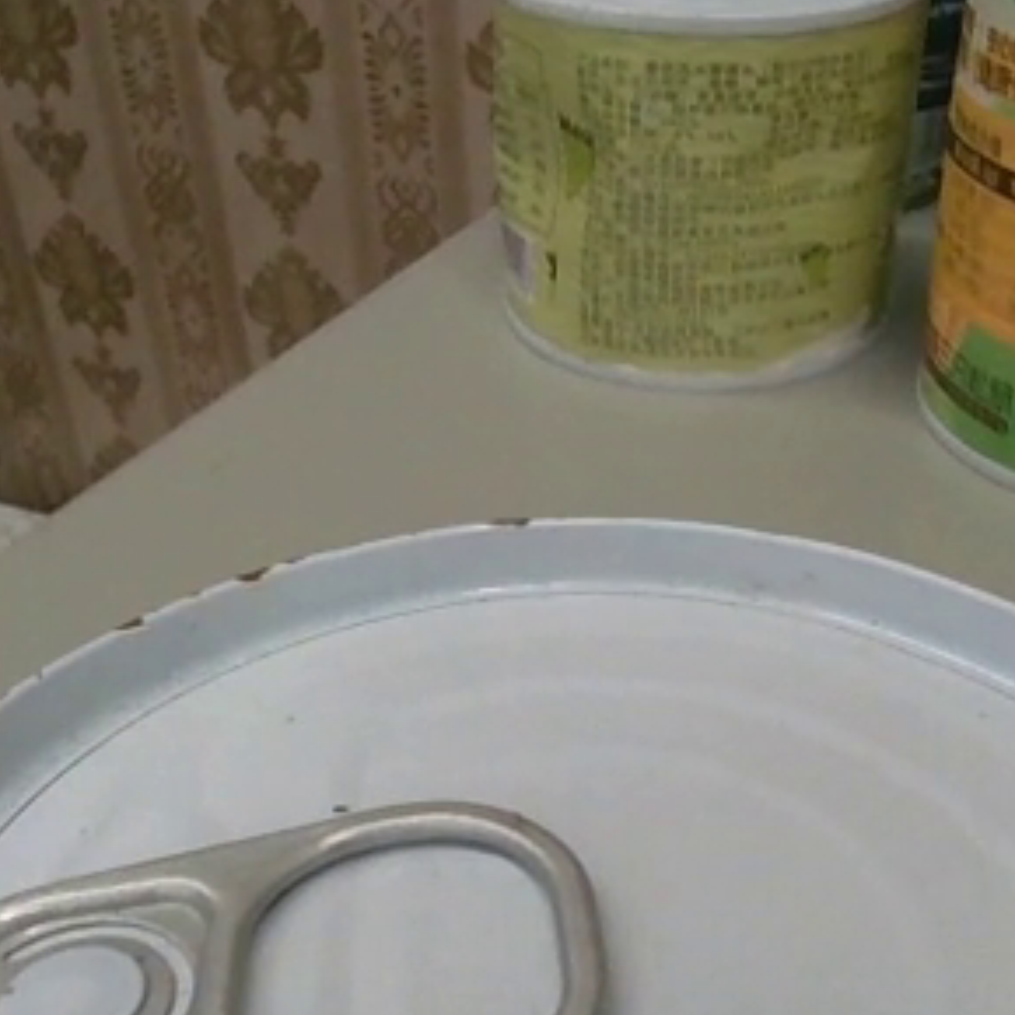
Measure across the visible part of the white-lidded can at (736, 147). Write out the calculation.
True span ≈ 7.0 cm
Opposite edges: (495, 147), (904, 147)
Apparent span = 904 - 495 = 409 px
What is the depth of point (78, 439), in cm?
83.8
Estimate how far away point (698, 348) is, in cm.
23.2
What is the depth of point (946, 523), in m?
0.202
